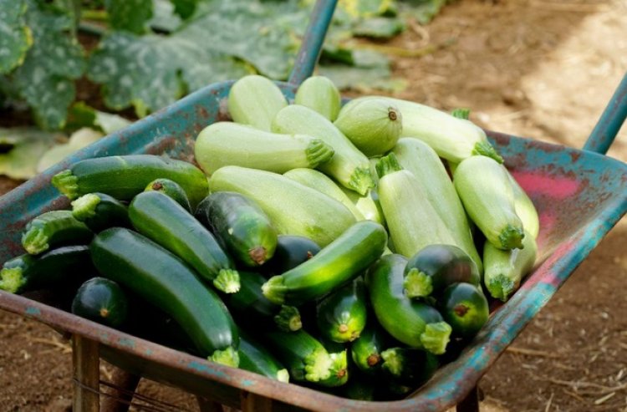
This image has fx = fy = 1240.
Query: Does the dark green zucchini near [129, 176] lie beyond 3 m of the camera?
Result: Nope
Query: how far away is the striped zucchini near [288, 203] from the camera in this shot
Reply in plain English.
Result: The depth of the striped zucchini near [288, 203] is 1.47 m.
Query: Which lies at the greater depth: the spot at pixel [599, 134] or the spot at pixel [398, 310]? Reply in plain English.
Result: Of the spot at pixel [599, 134] and the spot at pixel [398, 310], the one sitting further away is the spot at pixel [599, 134].
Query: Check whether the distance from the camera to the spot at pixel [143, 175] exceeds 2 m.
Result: Nope
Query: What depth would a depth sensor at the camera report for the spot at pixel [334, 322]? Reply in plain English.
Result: The camera sees the spot at pixel [334, 322] at a depth of 1.31 m.
